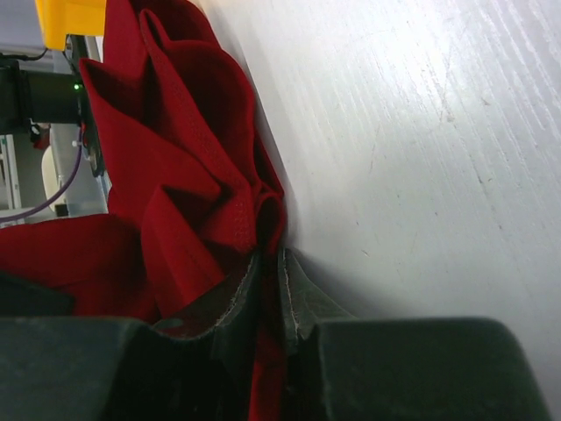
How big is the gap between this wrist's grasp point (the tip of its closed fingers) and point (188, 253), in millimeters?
36

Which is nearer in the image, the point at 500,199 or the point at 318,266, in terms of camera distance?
the point at 500,199

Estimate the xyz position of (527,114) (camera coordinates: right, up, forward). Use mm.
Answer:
(51, 20, 71)

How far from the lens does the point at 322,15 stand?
11.2cm

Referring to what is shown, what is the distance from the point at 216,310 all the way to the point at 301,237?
6.0 cm

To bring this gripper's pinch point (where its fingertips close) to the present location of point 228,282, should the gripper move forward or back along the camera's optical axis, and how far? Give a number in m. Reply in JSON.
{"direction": "back", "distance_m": 0.045}

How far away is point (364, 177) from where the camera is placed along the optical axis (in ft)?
0.354

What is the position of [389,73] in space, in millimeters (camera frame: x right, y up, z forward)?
(30, 39, 95)

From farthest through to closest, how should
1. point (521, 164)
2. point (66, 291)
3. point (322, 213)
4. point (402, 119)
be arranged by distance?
point (66, 291)
point (322, 213)
point (402, 119)
point (521, 164)

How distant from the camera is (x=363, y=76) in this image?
0.103 meters

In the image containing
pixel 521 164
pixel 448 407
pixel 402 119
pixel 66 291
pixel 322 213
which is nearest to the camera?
pixel 448 407

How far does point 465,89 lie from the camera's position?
0.263 ft

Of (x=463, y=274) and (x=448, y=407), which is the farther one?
(x=463, y=274)

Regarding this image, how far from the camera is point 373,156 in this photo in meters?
0.104

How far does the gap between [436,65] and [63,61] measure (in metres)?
0.583

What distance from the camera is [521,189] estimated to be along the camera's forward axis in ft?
0.242

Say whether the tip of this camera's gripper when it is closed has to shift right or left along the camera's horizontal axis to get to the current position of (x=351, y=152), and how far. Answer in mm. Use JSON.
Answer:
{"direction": "right", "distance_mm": 27}

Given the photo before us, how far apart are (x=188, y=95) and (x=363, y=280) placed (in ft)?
0.329

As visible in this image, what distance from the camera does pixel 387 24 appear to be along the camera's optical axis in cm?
9.4

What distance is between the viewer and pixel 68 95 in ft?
1.399

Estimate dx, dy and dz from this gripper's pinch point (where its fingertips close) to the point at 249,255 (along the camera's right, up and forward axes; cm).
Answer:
(-0.7, 0.3, -1.6)

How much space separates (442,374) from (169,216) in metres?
0.139

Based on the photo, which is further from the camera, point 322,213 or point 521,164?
point 322,213

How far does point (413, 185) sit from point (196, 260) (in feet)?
0.310

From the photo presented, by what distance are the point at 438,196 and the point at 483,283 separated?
0.024m

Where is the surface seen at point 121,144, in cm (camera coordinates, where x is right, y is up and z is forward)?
(-8.3, 3.6, 17.8)

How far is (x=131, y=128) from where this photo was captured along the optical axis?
171 millimetres
